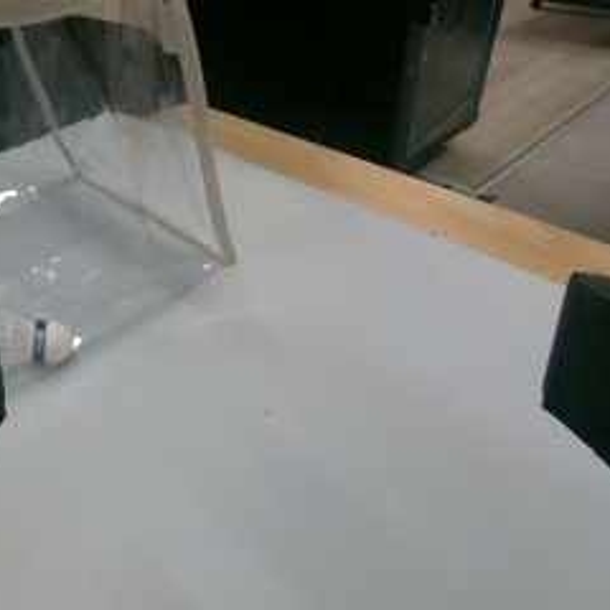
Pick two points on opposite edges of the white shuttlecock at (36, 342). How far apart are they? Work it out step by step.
Actual size ≈ 2.5 cm
Edge pixels: (36, 321), (38, 364)
Size in the image = √((38 − 36)² + (364 − 321)²) = 43 px
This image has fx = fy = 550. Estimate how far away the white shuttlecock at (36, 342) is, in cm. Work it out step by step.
Distance = focal length × actual size / size in the image = 550 × 2.5 / 43 = 32.0 cm
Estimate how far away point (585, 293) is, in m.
0.082
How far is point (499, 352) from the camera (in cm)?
32.0
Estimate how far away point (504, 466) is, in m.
0.264
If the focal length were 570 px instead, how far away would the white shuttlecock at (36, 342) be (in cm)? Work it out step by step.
Distance = focal length × actual size / size in the image = 570 × 2.5 / 43 = 33.1 cm
